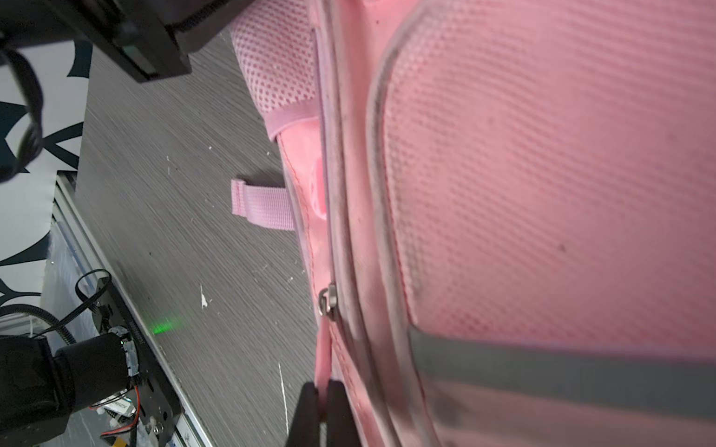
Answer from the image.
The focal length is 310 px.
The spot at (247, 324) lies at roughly 24.0 centimeters from the camera.
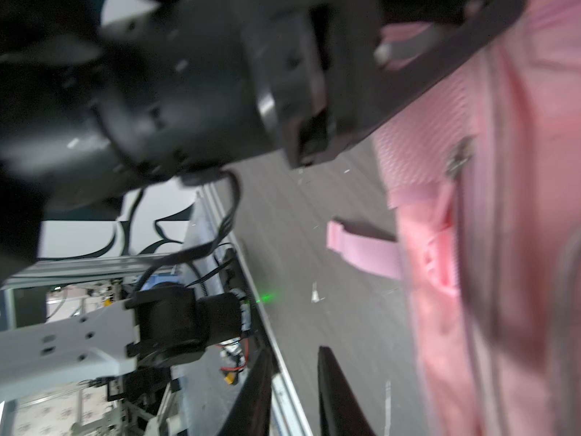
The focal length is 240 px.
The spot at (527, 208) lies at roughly 9.6 centimeters from the camera.
